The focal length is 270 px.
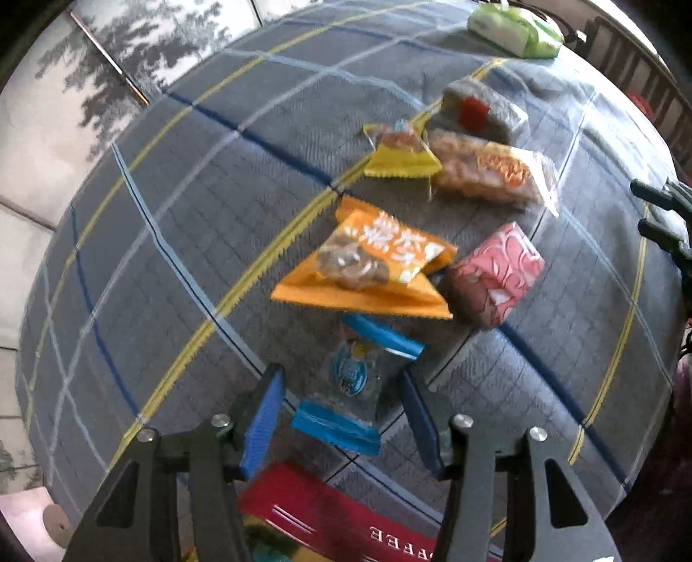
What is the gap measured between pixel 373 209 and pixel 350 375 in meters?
0.08

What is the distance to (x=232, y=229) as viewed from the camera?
0.15m

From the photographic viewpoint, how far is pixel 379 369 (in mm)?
109

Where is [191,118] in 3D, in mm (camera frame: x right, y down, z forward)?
(-149, -180, 187)

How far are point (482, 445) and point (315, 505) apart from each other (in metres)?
0.08

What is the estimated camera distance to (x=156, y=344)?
0.468 feet

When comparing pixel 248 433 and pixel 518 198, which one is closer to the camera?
pixel 248 433

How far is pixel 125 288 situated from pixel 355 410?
19.0 centimetres

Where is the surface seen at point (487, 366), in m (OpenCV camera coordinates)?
(0.074, 0.034, 0.116)

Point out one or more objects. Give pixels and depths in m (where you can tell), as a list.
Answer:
- pink pack [498,273]: 0.101 m
- grey bar [485,110]: 0.122 m
- red toffee tin [337,515]: 0.092 m
- clear biscuit pack [489,171]
- orange pack [372,264]: 0.097 m
- small yellow pack [400,151]: 0.124 m

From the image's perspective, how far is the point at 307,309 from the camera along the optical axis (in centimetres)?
13.4

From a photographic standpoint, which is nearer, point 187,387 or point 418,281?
point 418,281

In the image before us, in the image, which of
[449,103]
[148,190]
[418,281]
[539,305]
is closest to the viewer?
[418,281]

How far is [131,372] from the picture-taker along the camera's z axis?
142 millimetres

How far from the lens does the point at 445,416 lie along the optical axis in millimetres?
77

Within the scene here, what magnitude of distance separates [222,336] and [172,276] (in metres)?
0.06

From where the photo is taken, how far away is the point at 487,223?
13.1 centimetres

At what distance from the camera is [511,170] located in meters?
0.12
